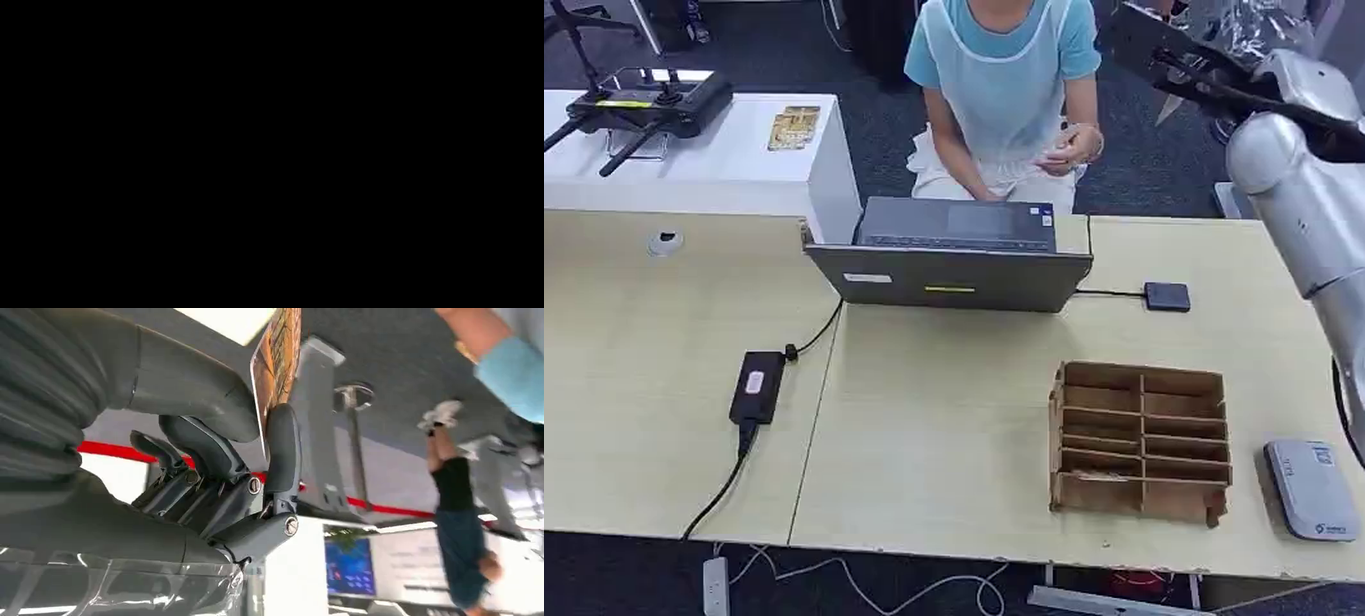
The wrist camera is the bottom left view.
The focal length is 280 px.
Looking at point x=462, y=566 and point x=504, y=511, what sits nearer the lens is point x=462, y=566.
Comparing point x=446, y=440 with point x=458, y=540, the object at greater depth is point x=446, y=440.
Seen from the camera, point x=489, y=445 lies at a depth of 2.7 m.
